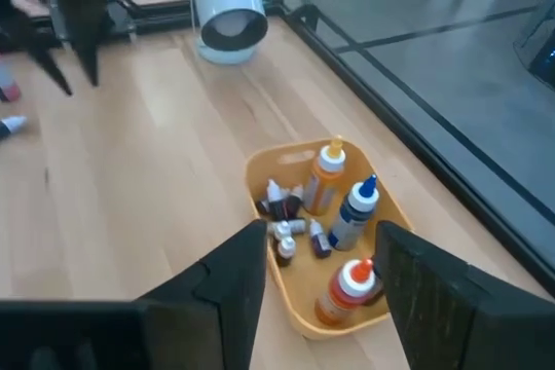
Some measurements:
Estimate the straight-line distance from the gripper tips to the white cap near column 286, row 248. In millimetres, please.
It measures 239 mm.

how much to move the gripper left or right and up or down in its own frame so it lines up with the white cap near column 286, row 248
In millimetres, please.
It's 11 mm to the left and 127 mm down in the gripper's frame.

